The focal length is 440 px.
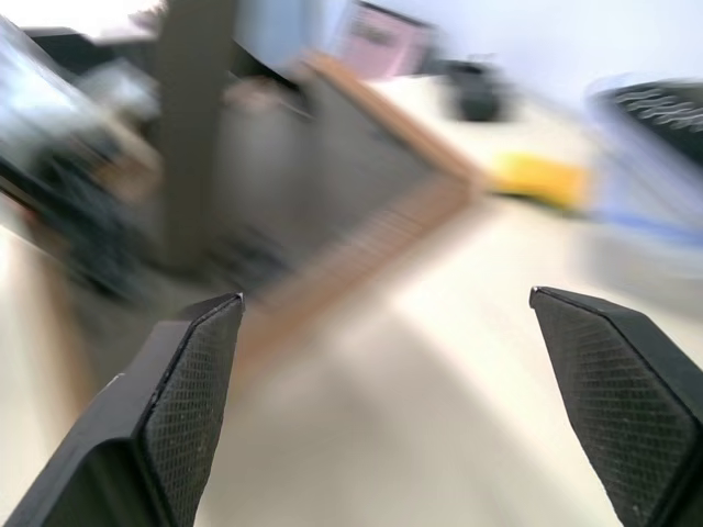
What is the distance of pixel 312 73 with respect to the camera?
0.268 metres

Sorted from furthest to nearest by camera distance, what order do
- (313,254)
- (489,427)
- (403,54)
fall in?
(403,54) > (489,427) > (313,254)

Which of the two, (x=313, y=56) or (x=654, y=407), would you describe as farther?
(x=313, y=56)

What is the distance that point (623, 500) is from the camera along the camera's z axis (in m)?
0.070

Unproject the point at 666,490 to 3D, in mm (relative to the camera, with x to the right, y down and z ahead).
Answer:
(45, 32, 61)

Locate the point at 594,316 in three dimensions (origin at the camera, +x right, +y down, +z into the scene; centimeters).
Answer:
(4.5, 1.0, 7.8)

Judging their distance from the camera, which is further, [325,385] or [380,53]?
[380,53]

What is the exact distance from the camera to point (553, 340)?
9.6 centimetres

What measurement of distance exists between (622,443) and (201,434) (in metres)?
0.071

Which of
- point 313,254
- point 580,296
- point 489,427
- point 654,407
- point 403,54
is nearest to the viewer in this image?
point 654,407

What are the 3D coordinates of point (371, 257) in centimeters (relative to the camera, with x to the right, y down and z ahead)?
(1.2, -0.3, 19.3)

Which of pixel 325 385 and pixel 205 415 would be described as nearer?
pixel 205 415

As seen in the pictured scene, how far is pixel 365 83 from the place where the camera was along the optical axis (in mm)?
261

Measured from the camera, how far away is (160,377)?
0.064m

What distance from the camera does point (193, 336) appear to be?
0.240 ft

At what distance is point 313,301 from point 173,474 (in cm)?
12.2

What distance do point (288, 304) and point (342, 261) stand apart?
0.031m

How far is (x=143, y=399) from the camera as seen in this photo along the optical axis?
0.199ft

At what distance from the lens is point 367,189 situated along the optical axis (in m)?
0.217

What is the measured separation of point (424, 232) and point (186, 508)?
0.516ft

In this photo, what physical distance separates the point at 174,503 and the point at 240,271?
0.422ft

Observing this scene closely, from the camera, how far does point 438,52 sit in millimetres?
819
